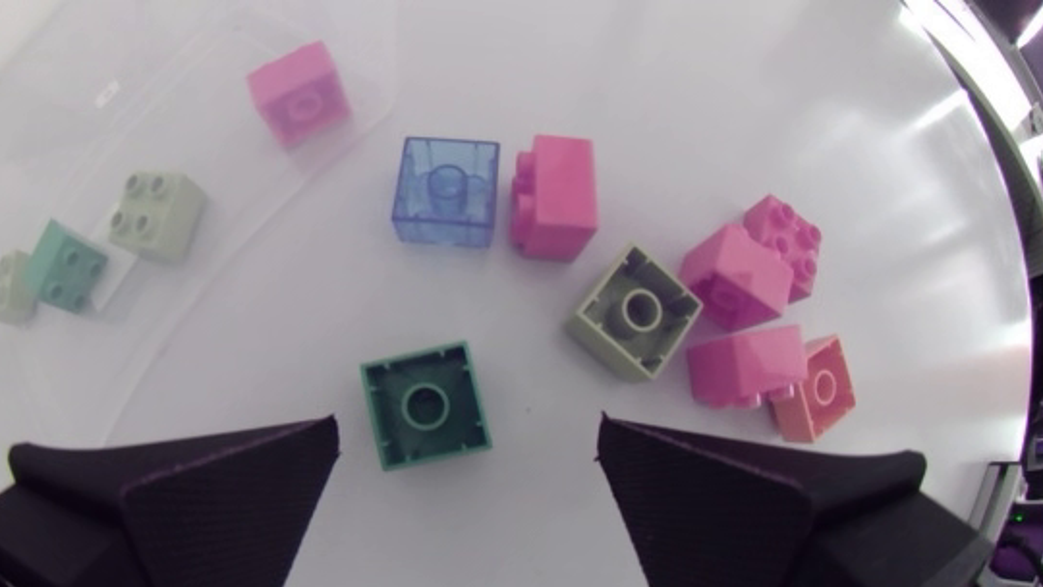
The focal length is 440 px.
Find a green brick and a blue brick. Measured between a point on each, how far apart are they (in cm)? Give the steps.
Green brick: at (422, 394), depth ~ 12.4 cm
Blue brick: at (443, 213), depth ~ 13.1 cm
Gap in the image plane ~ 5.4 cm
Depth gap = 13.1 - 12.4 = 0.7 cm
Total distance = sqrt(gap in the image plane**2 + depth gap**2) = sqrt(5.4**2 + 0.7**2) = 5.4 cm
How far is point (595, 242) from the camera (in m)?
0.152
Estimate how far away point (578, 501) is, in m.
0.134
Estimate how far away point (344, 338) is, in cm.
14.4
